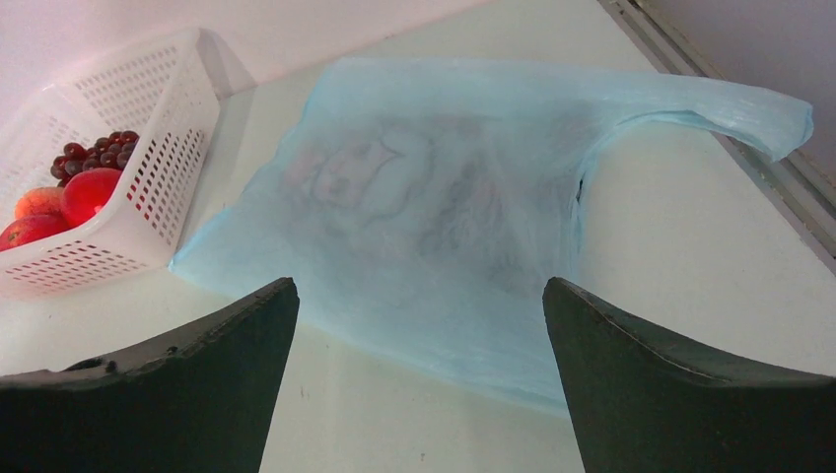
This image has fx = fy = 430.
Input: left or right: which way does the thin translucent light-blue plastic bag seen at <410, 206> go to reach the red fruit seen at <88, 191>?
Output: Left
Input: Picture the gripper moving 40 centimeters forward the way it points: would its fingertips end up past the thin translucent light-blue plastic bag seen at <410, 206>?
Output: Yes
